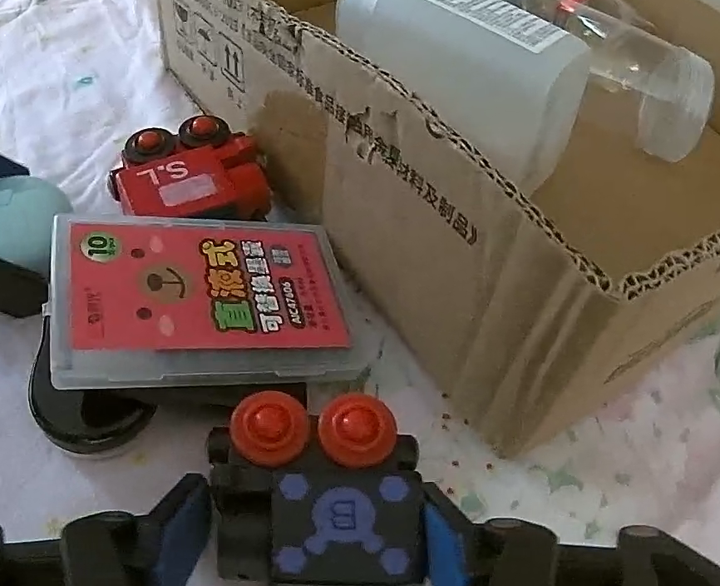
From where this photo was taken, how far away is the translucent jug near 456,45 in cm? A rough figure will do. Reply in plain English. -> In this image, the depth of the translucent jug near 456,45 is roughly 19 centimetres.
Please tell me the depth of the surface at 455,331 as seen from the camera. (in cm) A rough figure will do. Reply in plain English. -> The surface at 455,331 appears at a camera distance of 16 centimetres.
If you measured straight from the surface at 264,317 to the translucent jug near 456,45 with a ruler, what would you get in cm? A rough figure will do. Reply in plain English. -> The 3D distance between the surface at 264,317 and the translucent jug near 456,45 comes to 11 centimetres.
